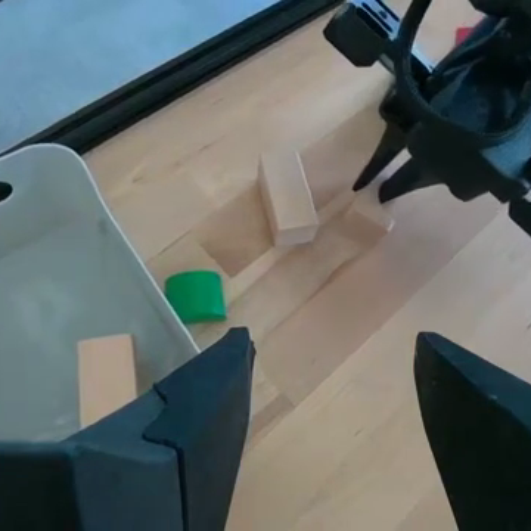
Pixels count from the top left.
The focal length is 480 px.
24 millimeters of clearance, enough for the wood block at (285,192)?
no

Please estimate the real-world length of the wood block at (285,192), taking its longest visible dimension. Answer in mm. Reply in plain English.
I make the wood block at (285,192) about 68 millimeters.

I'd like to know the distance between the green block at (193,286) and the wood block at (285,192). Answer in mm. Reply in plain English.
Looks like 91 millimeters.

